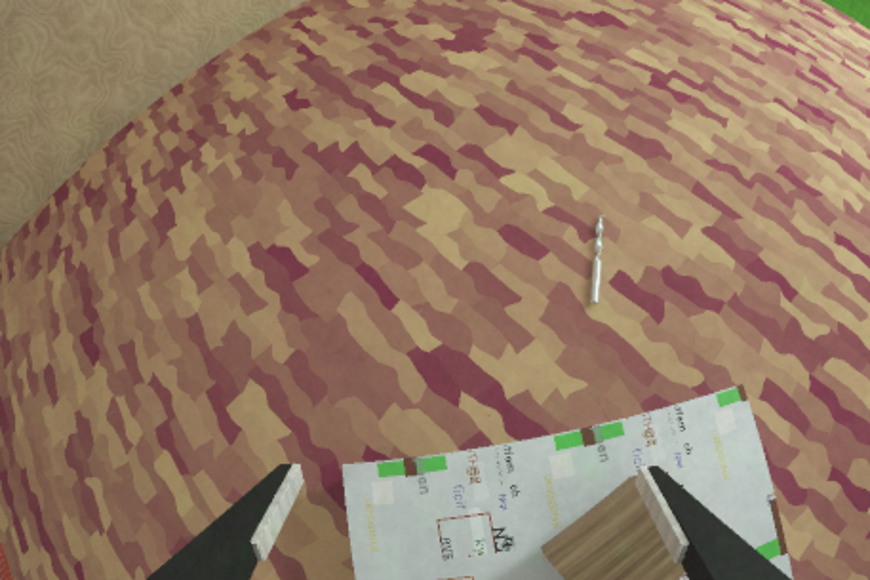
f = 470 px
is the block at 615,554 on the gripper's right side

yep

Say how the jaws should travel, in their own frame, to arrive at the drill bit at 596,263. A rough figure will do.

To get to the drill bit at 596,263: 8 centimeters to the right, 3 centimeters up and 17 centimeters forward.

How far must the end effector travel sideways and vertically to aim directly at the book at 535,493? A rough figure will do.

Jog 3 centimeters to the right and 5 centimeters down.

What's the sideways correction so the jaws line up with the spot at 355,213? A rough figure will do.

Maybe 8 centimeters to the left.

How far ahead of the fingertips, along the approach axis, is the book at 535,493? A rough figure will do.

6 centimeters or so.

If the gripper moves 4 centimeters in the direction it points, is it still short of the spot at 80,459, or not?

yep

